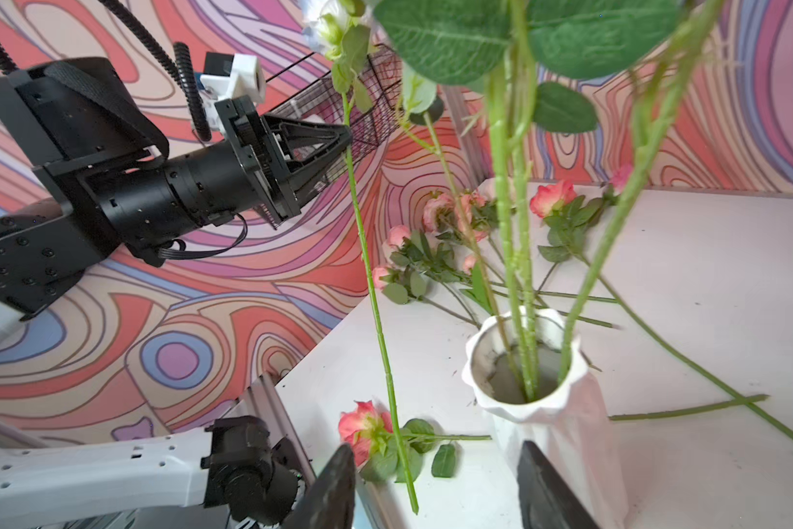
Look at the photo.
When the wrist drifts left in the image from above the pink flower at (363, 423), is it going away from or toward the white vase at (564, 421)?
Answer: away from
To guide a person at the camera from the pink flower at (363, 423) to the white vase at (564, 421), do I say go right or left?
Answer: right
